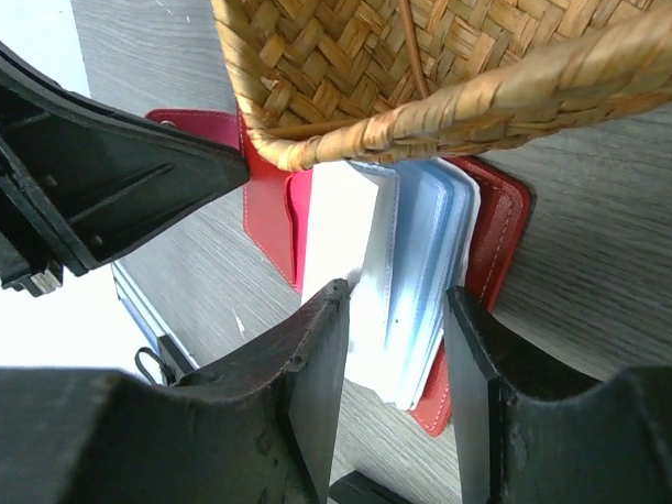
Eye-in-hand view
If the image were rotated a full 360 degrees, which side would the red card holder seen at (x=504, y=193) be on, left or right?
right
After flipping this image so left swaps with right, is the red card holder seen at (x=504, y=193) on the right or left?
left
